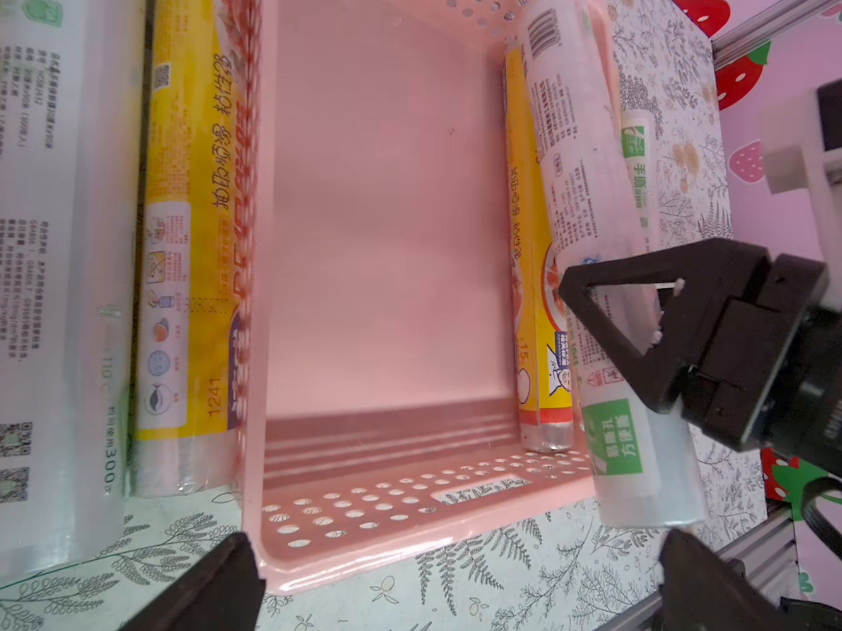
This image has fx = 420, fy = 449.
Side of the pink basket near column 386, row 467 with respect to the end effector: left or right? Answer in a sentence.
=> Horizontally, the pink basket is offset from the gripper to the left.
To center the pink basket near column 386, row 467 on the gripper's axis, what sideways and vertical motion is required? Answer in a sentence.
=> To line the gripper up with the pink basket near column 386, row 467 in its own frame, it should move 2.0 inches to the left and 4.6 inches down.
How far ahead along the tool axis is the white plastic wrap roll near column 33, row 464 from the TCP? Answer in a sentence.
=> The forward distance from the fingertips along the approach axis to the white plastic wrap roll near column 33, row 464 is 1.6 inches.
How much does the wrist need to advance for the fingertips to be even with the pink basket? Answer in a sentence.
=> The remaining forward travel before the fingers are even with the pink basket is 5.1 inches.
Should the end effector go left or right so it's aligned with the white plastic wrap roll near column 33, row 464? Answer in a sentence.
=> Relative to my fingers, the white plastic wrap roll near column 33, row 464 is on my left.
